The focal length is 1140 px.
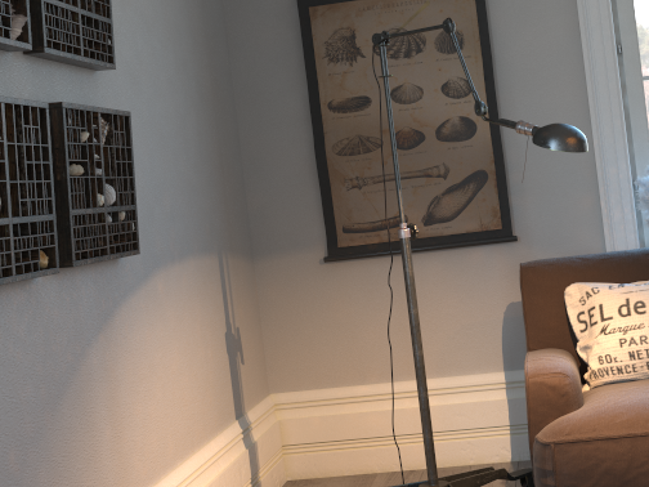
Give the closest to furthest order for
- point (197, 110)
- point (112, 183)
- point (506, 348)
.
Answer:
point (112, 183) → point (197, 110) → point (506, 348)

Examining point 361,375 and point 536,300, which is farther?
point 361,375

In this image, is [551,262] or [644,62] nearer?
[551,262]

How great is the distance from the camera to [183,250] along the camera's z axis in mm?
3912

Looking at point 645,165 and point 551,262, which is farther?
point 645,165

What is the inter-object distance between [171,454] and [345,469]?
126cm

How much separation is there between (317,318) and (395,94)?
975 millimetres

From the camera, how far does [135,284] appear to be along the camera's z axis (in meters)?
3.45

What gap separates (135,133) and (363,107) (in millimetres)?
1283

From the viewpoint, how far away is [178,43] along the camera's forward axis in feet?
13.4

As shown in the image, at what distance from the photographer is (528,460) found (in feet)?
14.9

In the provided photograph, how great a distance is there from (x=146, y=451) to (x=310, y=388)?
4.71ft

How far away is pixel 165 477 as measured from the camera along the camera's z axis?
3.51 meters

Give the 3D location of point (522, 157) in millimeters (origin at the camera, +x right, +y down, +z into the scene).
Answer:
(793, -343, 4531)

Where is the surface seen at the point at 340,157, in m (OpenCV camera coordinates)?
(0.07, -0.35, 4.63)

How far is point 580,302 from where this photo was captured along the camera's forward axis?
3815mm

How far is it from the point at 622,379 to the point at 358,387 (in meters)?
1.35

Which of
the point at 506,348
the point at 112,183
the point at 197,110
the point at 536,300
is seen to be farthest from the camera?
the point at 506,348

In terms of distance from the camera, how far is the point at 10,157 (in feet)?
8.60

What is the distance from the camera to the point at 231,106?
4681 millimetres

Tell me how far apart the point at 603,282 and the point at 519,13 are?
4.03ft

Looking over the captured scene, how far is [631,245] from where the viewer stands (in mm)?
4455

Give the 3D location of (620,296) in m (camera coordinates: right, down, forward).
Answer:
(0.98, 0.18, 3.73)
